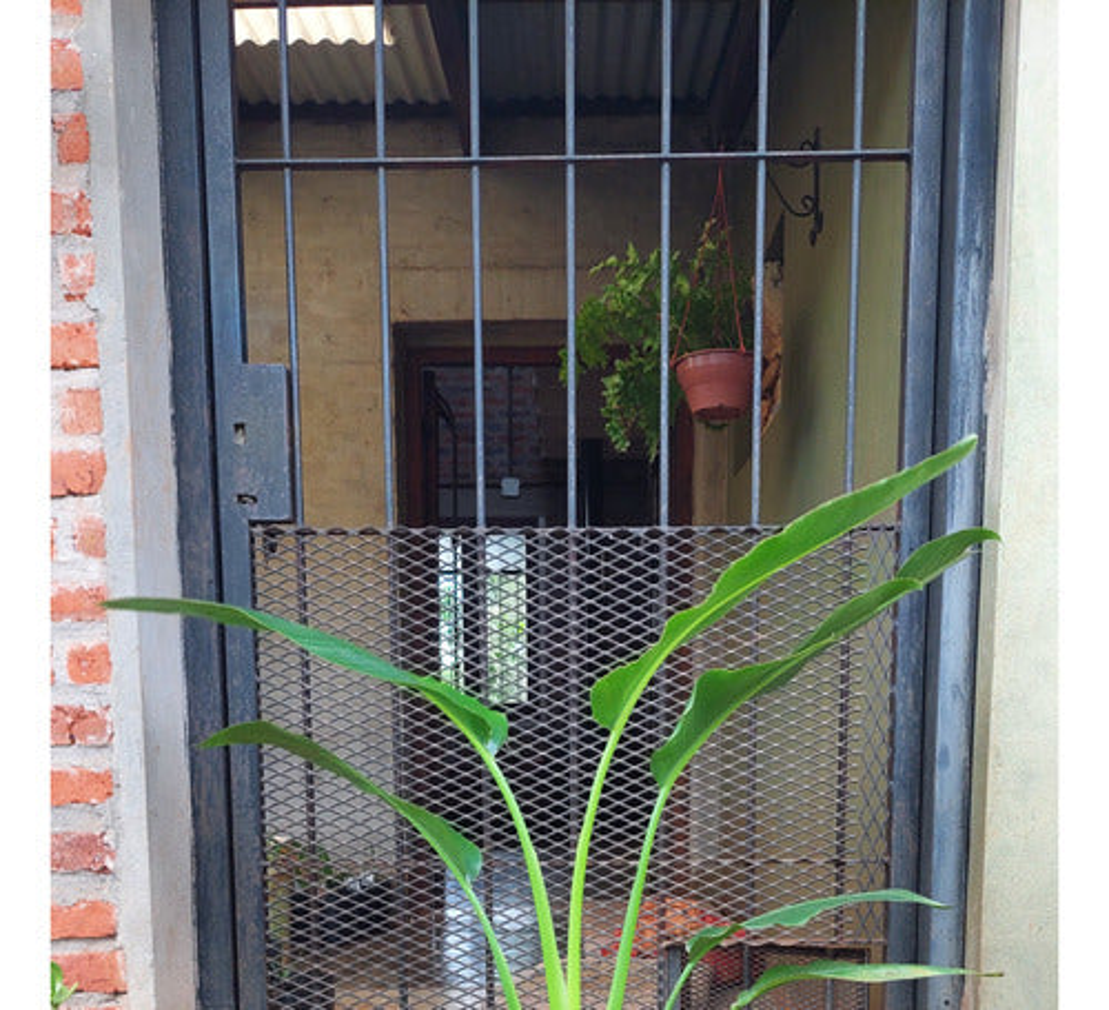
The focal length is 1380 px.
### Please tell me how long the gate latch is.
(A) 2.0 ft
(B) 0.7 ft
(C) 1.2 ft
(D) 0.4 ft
(B) 0.7 ft

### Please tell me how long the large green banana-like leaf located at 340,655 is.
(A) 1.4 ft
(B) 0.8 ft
(A) 1.4 ft

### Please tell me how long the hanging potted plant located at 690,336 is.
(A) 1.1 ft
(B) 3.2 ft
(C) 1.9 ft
(C) 1.9 ft

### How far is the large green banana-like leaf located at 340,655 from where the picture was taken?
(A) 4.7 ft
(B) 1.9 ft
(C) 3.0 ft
(A) 4.7 ft

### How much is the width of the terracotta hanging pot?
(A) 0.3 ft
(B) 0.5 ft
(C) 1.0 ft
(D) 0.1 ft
(B) 0.5 ft

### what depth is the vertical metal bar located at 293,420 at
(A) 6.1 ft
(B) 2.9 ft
(A) 6.1 ft

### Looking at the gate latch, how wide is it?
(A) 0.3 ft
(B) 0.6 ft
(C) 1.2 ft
(A) 0.3 ft

